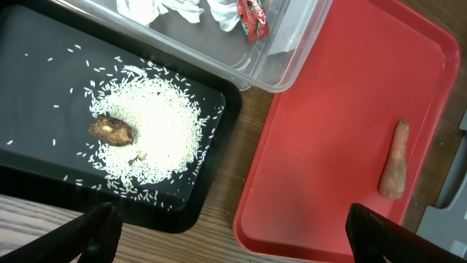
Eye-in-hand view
From the middle of the image, which direction, right or left, should a sideways sweep go so that it meets the black tray at (42, 29) on its way to the border?
Left.

If the camera swivels sideways, in which direction, right or left, does the black tray at (42, 29) get centred before it is lost?
Left.

